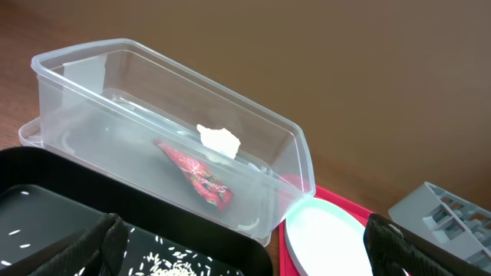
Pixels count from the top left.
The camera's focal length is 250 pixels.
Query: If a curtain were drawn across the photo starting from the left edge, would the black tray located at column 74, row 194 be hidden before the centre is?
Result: yes
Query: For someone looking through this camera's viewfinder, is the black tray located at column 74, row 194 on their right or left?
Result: left
